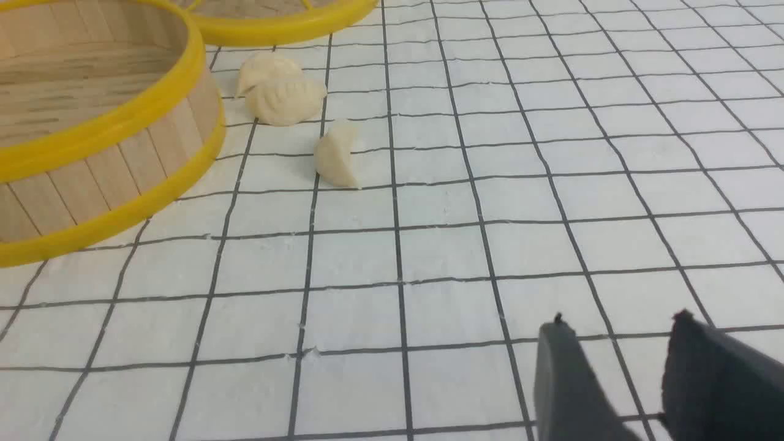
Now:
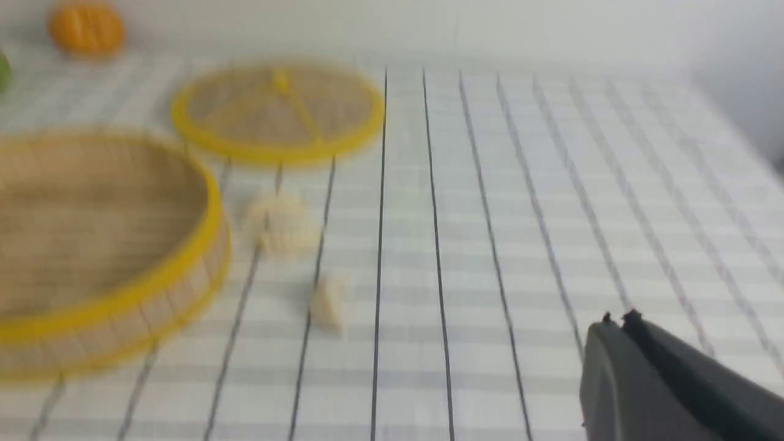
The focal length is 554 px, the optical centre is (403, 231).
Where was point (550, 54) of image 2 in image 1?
out of view
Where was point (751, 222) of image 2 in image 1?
out of view
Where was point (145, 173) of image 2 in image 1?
[126, 56]
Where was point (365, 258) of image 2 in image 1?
[372, 113]
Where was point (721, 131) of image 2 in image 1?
out of view
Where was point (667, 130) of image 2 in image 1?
out of view
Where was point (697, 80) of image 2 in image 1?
out of view
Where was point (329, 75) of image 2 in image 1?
out of view
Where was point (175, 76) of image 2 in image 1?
out of view
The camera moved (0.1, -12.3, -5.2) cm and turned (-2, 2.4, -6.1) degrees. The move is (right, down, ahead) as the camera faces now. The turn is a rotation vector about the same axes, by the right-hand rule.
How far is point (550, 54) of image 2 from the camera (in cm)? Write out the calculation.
Match in image 1: out of view, so can't triangulate
Estimated depth ~ 70.8 cm
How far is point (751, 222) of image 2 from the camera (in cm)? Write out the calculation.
Match in image 1: out of view, so can't triangulate
Estimated depth ~ 51.8 cm
